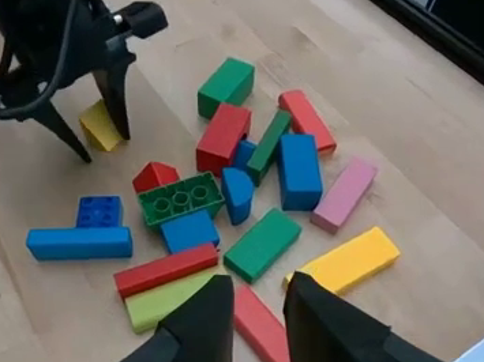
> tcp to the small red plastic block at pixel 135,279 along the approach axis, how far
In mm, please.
179
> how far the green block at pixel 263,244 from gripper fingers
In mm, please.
234
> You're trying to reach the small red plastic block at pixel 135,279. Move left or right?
left
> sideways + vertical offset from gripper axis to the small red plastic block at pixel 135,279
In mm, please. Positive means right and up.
(-72, -99)
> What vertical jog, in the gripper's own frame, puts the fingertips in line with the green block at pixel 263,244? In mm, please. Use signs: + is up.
-88
